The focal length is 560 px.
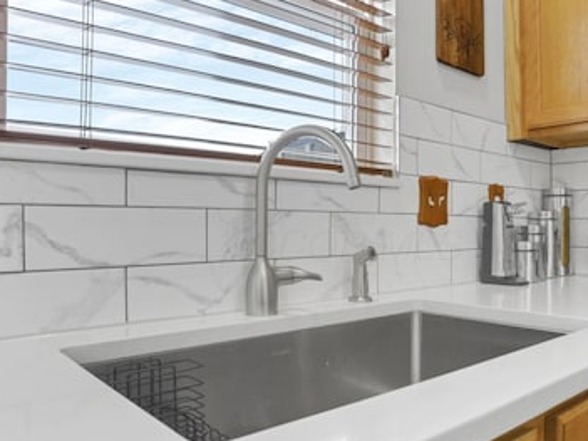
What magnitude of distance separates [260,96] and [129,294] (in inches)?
20.2

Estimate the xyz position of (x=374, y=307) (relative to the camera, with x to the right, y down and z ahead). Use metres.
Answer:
(0.18, 0.19, 1.21)

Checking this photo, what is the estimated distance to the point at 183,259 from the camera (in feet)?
3.48

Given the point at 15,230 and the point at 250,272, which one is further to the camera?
the point at 250,272

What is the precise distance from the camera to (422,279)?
1.48m

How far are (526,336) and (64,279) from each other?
0.84 m

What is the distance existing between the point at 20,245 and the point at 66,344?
0.18 m

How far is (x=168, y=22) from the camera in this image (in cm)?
109

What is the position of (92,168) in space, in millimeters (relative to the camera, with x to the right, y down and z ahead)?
(-329, -84, 971)

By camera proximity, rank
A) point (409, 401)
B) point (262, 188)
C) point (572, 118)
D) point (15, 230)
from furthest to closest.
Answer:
point (572, 118) > point (262, 188) > point (15, 230) > point (409, 401)

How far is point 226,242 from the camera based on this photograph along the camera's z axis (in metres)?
1.12

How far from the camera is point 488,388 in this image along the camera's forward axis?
0.57 m

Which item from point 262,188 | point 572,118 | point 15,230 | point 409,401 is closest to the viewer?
point 409,401

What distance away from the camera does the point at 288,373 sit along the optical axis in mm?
1019

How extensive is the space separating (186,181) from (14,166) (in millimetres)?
278

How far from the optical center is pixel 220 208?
3.64ft

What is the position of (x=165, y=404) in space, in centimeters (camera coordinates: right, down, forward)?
(-19, 28, 86)

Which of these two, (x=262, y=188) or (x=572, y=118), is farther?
(x=572, y=118)

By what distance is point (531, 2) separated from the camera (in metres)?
1.74

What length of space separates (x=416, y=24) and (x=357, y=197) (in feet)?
1.75

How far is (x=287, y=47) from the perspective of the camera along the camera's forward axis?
1304 mm

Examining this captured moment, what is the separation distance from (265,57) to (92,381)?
831 mm
